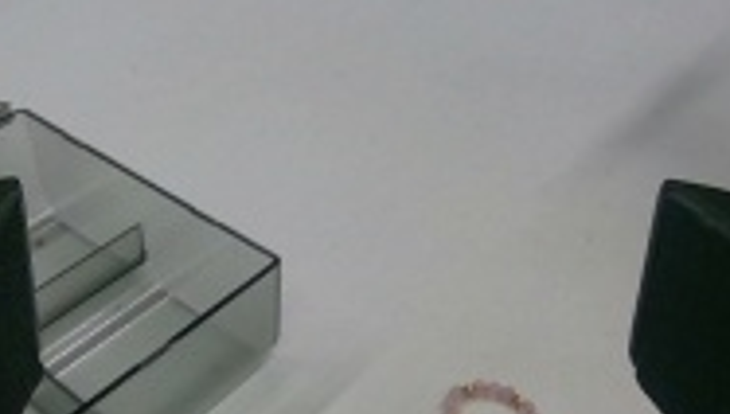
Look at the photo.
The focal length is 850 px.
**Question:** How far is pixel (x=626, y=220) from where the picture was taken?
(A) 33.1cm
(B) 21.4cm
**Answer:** A

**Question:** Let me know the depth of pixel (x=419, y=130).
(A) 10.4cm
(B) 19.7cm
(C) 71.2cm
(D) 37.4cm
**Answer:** D

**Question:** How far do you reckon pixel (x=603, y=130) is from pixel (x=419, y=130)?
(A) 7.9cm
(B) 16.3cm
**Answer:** A

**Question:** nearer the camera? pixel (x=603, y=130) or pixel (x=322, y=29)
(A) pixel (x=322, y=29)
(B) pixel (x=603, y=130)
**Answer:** B

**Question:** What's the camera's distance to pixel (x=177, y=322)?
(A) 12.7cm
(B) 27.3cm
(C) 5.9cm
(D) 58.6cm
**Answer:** B

